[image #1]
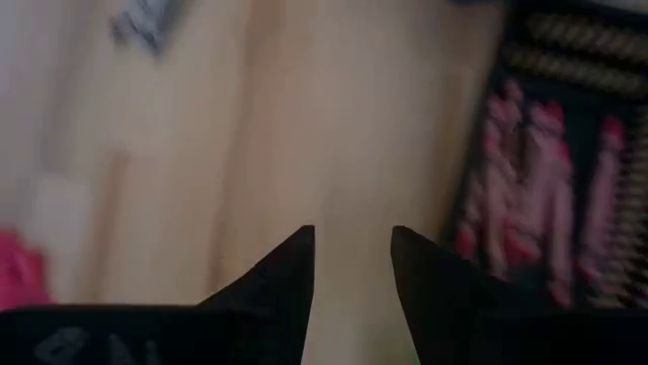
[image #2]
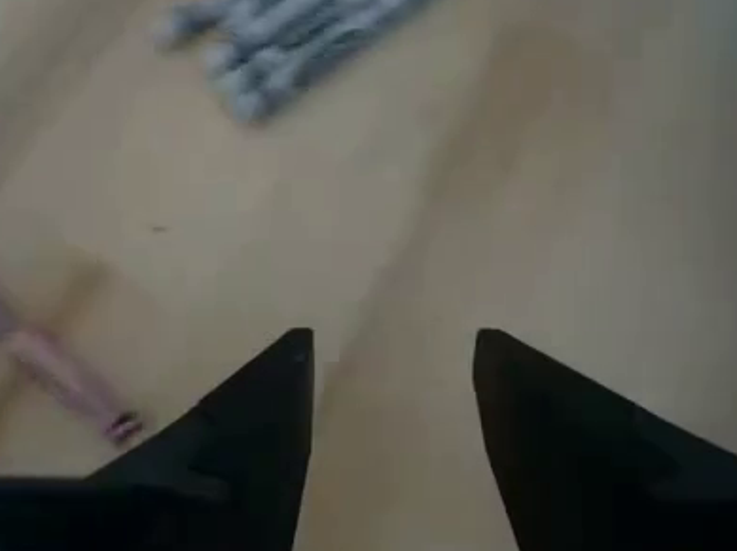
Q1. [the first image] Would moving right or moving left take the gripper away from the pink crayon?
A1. left

